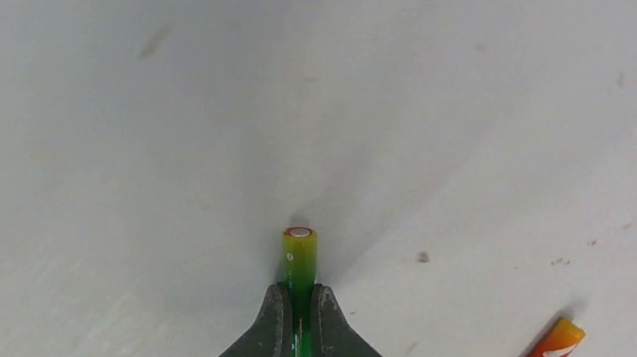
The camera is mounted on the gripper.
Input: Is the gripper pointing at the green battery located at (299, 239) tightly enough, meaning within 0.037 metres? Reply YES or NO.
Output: YES.
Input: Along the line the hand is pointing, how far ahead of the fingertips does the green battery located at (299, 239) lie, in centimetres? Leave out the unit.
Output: 0.7
